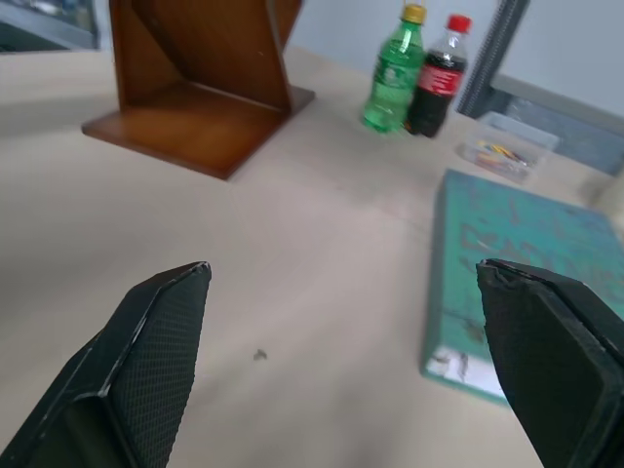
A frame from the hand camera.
Answer this for the image: the point at <424, 105> closer to the camera than the point at <451, 362>?
1. No 2. Yes
Answer:
1
Report the depth value at the point at <486, 25>.
1. 113.6 cm 2. 32.9 cm 3. 49.7 cm 4. 75.2 cm
Answer:
4
Checking: how far is the point at <276, 392> from the point at <457, 387>?
1. 11.4 cm 2. 6.7 cm
Answer:
1
Distance, the point at <451, 362> to the point at <424, 105>?
1. 39.7 cm 2. 18.9 cm
Answer:
1
Which is the more faraway one, the point at <467, 396> or the point at <440, 143>?
1. the point at <440, 143> 2. the point at <467, 396>
Answer:
1
